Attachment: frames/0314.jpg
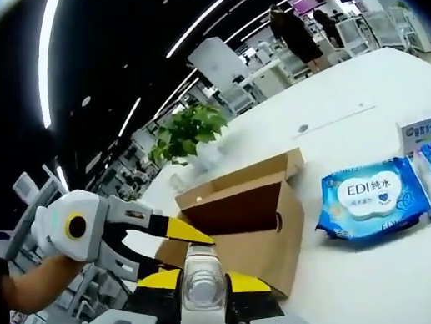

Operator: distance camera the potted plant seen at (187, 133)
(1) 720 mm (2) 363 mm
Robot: 1
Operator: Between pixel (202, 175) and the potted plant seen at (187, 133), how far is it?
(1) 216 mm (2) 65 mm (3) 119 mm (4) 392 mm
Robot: 1
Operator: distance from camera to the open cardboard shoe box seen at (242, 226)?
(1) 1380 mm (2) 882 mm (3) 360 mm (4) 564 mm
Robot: 3
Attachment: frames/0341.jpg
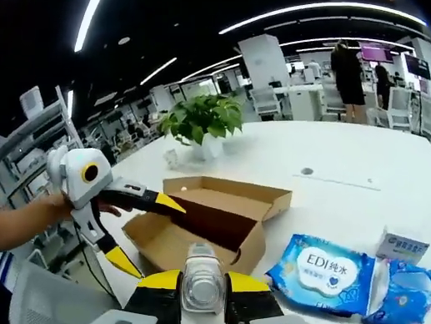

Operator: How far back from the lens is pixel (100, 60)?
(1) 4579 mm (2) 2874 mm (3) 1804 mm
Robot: 2
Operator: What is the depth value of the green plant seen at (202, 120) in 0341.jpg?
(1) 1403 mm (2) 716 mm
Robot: 2
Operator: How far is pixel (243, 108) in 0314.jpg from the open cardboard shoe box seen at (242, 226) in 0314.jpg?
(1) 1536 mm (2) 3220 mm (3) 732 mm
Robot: 2
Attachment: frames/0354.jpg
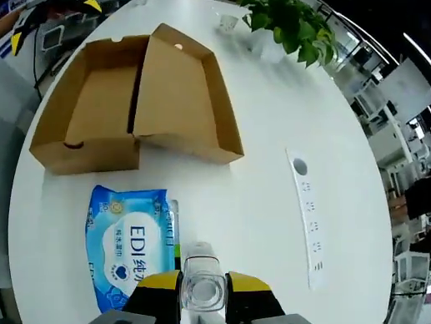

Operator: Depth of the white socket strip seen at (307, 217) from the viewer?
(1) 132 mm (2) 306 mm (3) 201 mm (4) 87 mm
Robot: 2
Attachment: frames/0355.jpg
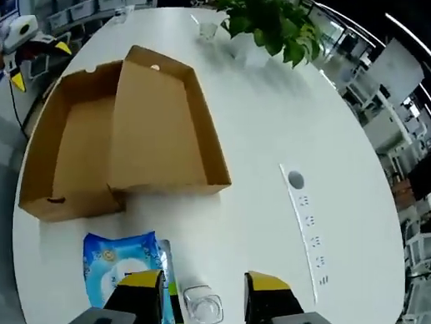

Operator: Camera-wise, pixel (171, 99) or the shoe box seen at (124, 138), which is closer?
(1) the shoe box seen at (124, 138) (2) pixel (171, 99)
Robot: 1
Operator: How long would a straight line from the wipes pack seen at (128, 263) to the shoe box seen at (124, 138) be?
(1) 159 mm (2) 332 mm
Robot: 1
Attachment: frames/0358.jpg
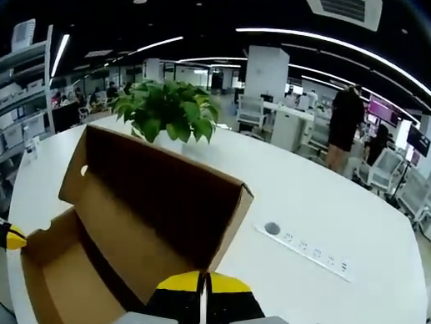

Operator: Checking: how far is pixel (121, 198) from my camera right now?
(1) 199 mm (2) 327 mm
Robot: 1
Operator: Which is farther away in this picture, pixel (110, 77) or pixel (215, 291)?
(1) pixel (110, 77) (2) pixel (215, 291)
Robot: 1
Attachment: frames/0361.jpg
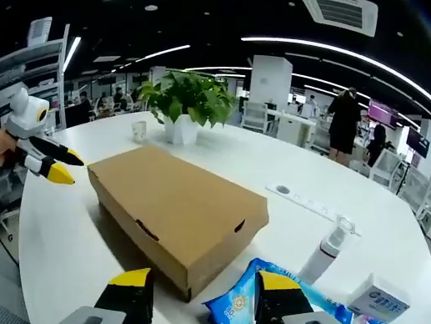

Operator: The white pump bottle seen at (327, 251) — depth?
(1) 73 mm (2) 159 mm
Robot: 2
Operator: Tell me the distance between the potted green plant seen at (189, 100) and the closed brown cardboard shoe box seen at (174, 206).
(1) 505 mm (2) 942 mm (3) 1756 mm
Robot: 1
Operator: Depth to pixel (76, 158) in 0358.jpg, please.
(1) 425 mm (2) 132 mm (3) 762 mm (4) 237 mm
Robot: 4
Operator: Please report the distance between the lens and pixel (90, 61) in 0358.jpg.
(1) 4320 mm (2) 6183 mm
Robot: 1
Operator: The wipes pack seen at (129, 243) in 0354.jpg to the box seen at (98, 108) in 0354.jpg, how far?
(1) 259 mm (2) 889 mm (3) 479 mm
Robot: 1
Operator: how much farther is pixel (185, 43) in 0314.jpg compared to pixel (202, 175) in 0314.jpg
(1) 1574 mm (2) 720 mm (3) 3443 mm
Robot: 3
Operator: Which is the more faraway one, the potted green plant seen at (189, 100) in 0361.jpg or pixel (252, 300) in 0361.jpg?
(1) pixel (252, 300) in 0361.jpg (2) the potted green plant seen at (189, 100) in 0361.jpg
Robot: 2
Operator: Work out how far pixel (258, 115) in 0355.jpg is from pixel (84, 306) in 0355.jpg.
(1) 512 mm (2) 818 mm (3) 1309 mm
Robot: 1
